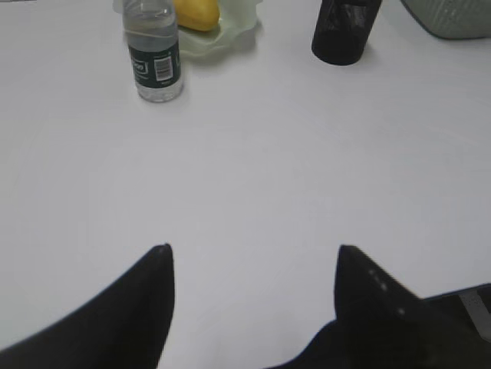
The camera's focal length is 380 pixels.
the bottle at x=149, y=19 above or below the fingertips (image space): Above
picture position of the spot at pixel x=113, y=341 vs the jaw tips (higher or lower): Lower
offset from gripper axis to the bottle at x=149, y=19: Left by 10.4 centimetres and up by 7.8 centimetres
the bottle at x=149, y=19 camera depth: 39.0 centimetres
